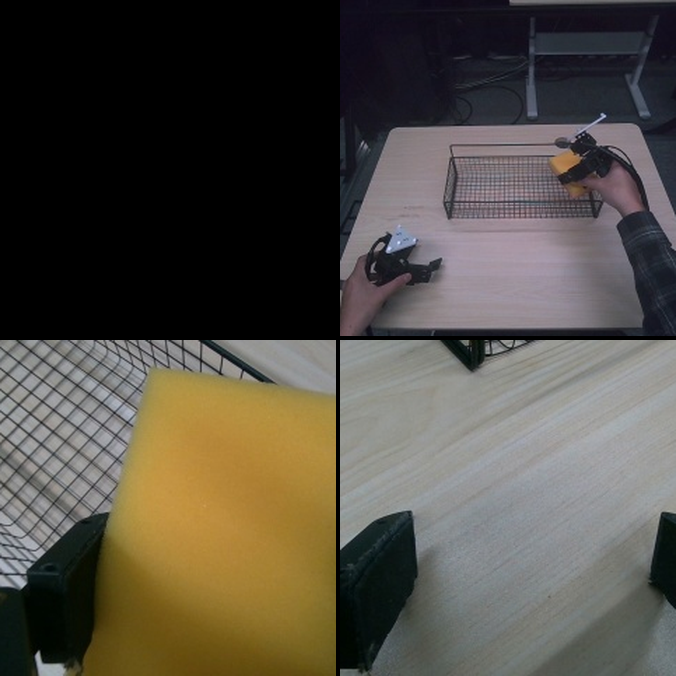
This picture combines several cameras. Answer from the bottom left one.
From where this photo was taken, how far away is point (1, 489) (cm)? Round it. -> 22 centimeters
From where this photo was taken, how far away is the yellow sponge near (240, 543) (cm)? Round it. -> 8 centimeters
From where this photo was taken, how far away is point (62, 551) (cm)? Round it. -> 7 centimeters
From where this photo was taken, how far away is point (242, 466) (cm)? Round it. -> 8 centimeters
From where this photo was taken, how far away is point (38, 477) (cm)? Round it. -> 22 centimeters
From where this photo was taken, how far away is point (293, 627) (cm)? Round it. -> 7 centimeters
